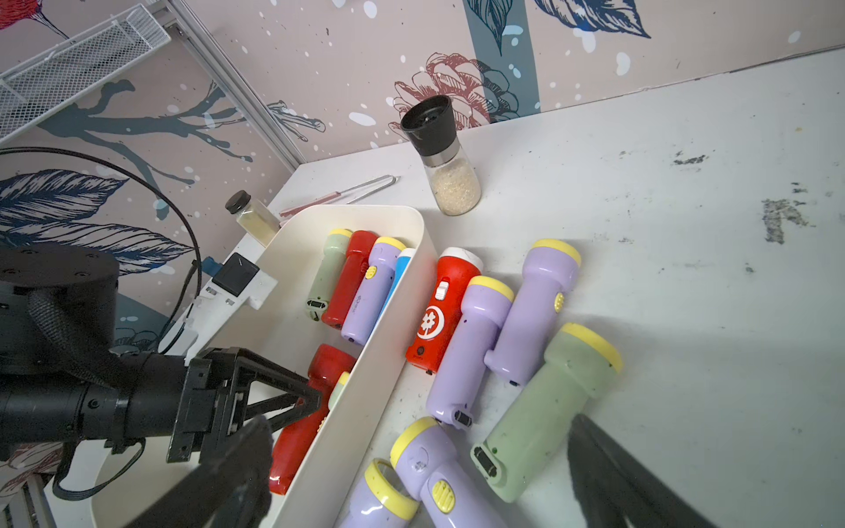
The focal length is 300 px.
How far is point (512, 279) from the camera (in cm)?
31.3
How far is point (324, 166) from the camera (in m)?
0.704
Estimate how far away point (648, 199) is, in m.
0.300
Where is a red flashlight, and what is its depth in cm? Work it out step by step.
Position in the image: (459, 265)
Edges: (414, 365), (467, 250)
Apparent size = sqrt((467 - 414)^2 + (365 - 250)^2) = 127 px
True size ≈ 11.6 cm
Distance = focal length * true size / apparent size = 300 * 11.6 / 127 = 27.4 cm
